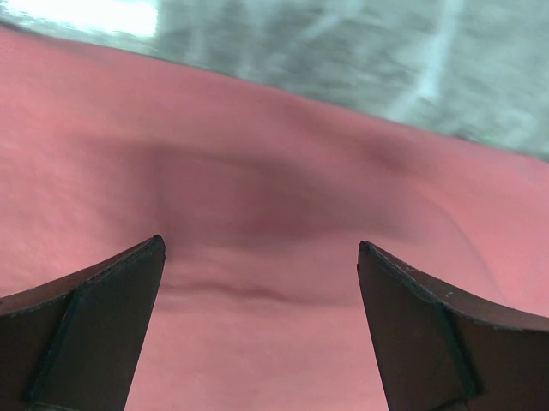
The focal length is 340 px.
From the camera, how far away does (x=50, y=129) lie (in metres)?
0.132

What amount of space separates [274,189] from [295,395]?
15.9cm

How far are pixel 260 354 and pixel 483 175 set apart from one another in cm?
16.8

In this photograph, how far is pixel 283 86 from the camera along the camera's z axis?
5.66 inches

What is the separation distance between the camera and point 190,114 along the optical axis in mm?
141

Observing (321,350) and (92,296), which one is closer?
(92,296)

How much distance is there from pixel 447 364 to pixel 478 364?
0.040 ft

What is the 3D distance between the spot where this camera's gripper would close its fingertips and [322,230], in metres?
0.045

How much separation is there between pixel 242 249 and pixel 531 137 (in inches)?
6.58

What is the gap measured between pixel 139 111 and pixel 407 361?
131 millimetres

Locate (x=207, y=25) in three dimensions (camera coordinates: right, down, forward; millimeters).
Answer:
(-25, -70, 128)

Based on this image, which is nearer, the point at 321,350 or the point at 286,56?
the point at 286,56

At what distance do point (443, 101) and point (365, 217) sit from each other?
0.225 ft

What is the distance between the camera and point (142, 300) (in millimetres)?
126

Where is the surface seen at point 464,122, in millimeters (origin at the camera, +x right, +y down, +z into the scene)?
(96, -43, 168)

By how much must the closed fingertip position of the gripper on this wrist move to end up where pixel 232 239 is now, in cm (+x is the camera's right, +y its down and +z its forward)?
(-1.5, -0.2, 2.1)

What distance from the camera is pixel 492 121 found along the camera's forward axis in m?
0.171

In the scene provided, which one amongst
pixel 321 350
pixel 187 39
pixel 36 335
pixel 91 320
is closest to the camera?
pixel 36 335

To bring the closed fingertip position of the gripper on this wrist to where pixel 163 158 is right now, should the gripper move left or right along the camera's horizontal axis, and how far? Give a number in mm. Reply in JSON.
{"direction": "left", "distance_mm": 42}

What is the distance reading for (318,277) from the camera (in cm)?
19.3

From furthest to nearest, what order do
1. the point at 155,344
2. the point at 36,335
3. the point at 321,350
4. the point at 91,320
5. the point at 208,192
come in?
the point at 321,350
the point at 155,344
the point at 208,192
the point at 91,320
the point at 36,335

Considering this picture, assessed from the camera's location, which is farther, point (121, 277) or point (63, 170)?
point (63, 170)

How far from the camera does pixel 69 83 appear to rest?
127mm

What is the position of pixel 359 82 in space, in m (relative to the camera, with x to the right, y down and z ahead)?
(0.039, -0.056, 0.149)

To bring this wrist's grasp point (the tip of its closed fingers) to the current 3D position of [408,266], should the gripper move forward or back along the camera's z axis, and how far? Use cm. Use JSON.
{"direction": "back", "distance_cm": 3.8}

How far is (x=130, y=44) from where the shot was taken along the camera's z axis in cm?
12.6

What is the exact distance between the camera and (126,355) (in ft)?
0.371
